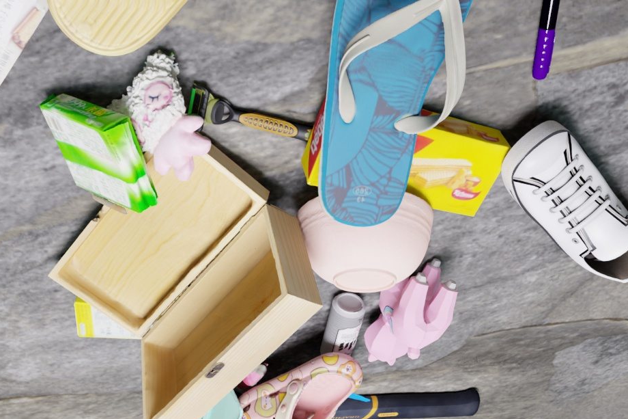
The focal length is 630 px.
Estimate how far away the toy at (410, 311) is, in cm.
77.0
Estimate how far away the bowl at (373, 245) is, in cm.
67.1
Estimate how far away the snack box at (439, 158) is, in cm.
64.0
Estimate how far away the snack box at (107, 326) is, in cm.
77.3
